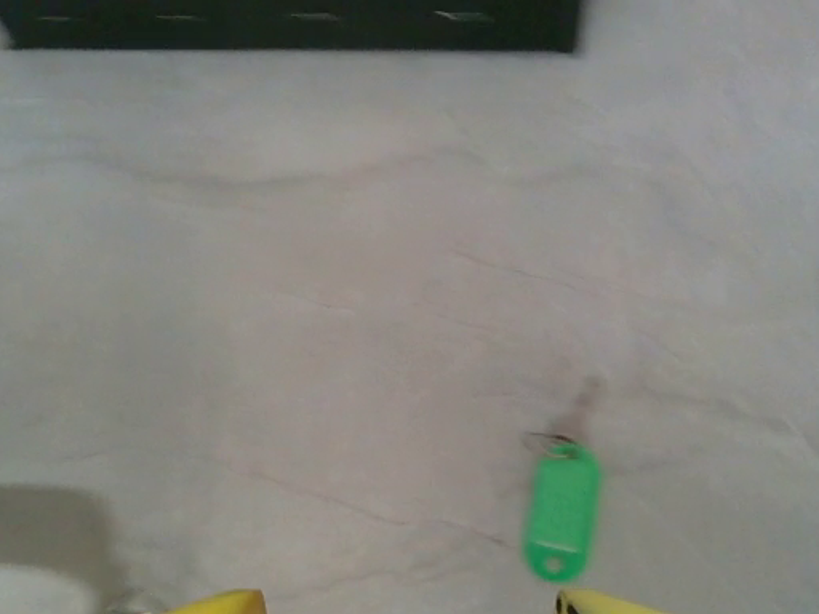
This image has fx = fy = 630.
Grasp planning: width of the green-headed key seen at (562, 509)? 24mm
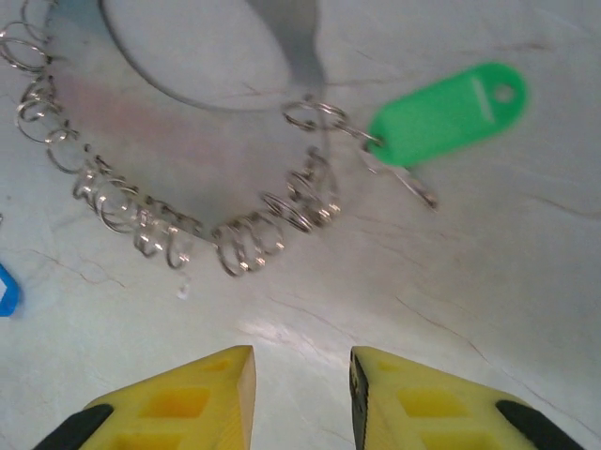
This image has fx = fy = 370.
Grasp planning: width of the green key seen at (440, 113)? 23mm
